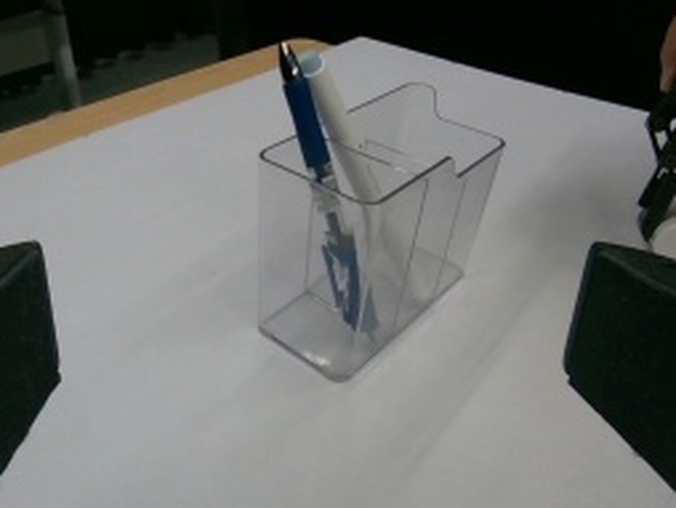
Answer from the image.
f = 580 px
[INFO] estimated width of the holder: 15 cm
